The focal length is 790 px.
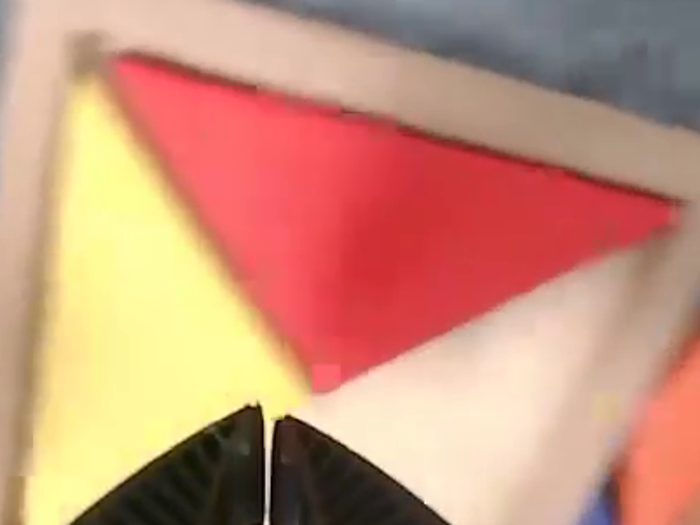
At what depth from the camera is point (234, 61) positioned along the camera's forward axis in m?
0.125

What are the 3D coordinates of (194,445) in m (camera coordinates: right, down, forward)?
(-0.022, 0.026, 0.110)

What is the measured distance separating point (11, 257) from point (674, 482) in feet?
0.431

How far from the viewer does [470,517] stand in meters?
0.164

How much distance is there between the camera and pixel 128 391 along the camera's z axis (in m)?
0.147

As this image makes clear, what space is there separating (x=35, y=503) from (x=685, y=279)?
131 millimetres

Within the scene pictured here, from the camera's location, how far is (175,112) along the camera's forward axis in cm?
12.7

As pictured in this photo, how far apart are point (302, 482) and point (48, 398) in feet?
0.209

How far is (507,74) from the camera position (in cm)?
13.4

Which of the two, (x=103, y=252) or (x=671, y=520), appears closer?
(x=103, y=252)

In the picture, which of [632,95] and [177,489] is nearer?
[177,489]

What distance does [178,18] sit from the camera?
0.122 metres

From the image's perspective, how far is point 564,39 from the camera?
0.132 metres

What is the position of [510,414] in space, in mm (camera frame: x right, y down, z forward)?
(31, 29, 153)

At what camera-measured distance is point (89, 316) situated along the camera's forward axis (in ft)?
0.465

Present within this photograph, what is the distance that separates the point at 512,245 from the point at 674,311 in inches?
1.27

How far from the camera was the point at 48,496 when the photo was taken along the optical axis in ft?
0.511

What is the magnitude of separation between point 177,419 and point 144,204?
43 mm

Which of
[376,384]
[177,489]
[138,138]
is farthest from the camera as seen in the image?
[376,384]

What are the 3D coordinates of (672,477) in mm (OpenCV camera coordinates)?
(62, 41, 156)

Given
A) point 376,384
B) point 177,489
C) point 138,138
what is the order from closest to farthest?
point 177,489, point 138,138, point 376,384

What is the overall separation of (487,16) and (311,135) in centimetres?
3.4
